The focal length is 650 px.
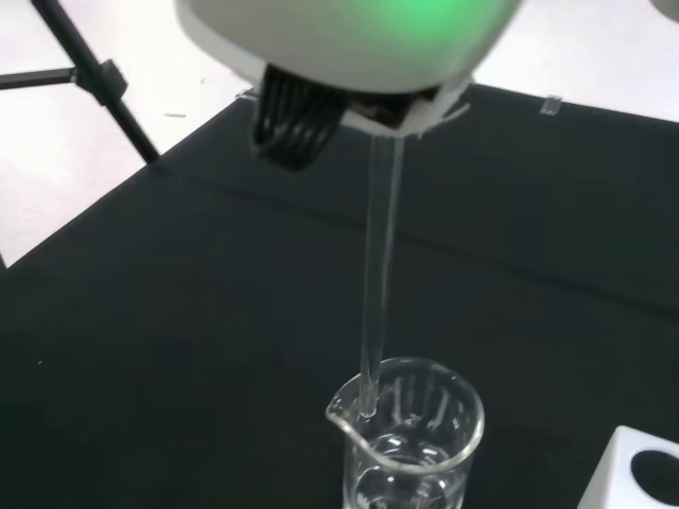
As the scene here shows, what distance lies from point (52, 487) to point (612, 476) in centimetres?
30.8

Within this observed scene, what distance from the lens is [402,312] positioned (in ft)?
1.652

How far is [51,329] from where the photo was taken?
0.485 meters

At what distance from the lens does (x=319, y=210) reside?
61.0 cm

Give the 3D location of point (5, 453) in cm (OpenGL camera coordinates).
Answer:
(-20.7, -12.2, -40.2)

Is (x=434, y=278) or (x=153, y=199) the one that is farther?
(x=153, y=199)

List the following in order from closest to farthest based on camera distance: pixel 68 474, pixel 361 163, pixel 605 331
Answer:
pixel 68 474 → pixel 605 331 → pixel 361 163

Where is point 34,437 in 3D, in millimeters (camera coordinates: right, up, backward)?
(-193, -115, -411)

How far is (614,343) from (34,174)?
1.653 metres

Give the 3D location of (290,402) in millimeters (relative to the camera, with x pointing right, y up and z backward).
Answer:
(-35, -99, -435)

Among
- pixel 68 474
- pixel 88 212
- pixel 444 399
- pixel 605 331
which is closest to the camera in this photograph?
pixel 444 399

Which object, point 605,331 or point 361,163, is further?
point 361,163

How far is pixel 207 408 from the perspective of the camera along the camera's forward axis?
430 mm

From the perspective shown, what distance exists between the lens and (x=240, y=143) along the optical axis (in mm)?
707

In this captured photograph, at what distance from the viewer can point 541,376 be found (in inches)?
17.92

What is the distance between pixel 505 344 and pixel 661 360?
110mm

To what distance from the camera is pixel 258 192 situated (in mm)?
633

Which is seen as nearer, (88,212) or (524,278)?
(524,278)

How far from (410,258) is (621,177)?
0.860 ft

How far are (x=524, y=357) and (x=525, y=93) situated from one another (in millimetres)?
458

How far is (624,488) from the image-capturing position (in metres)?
0.296

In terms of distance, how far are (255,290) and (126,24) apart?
248.6 centimetres

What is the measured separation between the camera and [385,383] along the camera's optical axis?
342 millimetres
